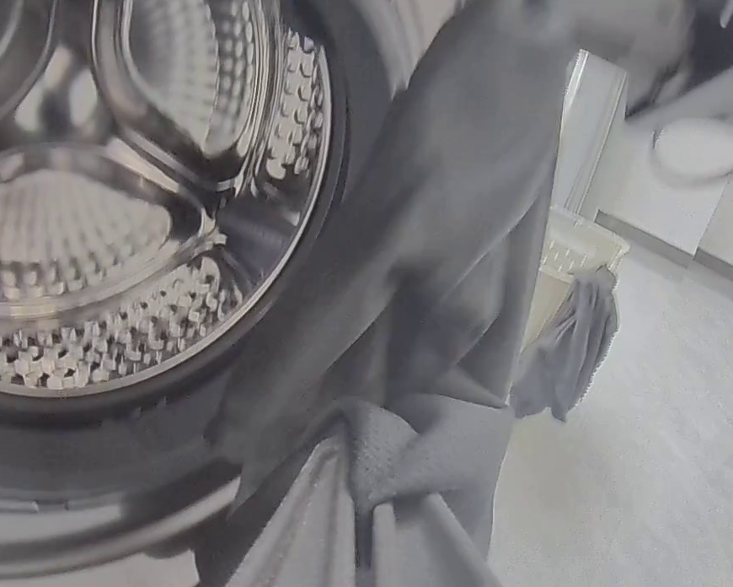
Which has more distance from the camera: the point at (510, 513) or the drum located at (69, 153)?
The point at (510, 513) is more distant.
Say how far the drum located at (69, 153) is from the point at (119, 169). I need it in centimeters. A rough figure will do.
approx 5 cm
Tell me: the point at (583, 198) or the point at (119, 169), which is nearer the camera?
The point at (119, 169) is closer to the camera.
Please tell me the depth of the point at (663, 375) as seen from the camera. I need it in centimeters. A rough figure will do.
Around 120 cm.
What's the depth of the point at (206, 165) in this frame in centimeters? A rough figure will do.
Close to 46 cm.
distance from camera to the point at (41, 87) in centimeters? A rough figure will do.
I'd estimate 29 cm.
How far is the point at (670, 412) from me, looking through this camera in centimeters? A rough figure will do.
Roughly 104 cm from the viewpoint.
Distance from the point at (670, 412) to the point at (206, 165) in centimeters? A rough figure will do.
approx 123 cm
